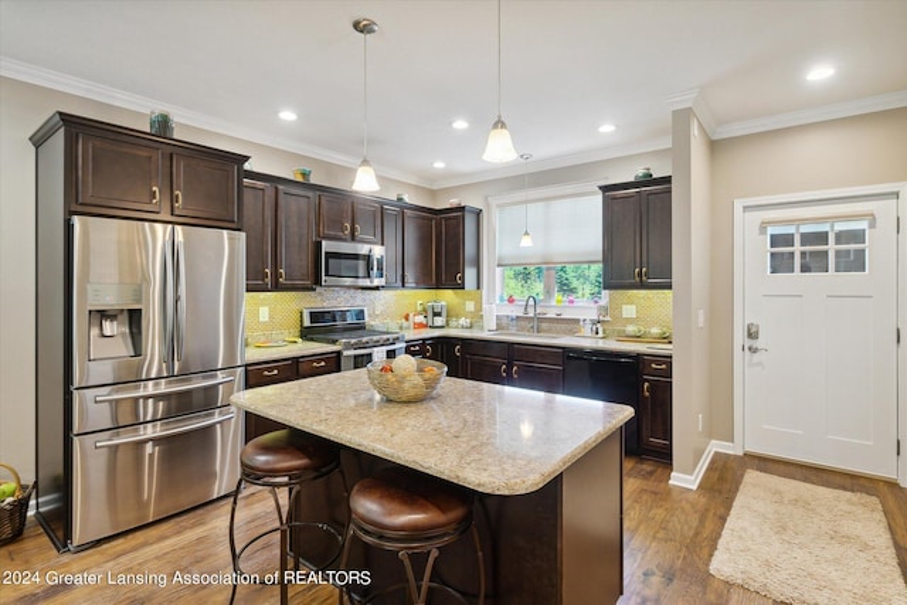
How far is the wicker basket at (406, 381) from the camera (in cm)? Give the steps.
Edge pixels: (367, 377), (446, 374)
True size ~ 34.9 cm
Size in pixels = sqrt((446 - 367)**2 + (377 - 374)**2) = 79 px
Focal length ~ 450 px
Depth = focal length * true size / size in pixels = 450 * 34.9 / 79 = 198.8 cm
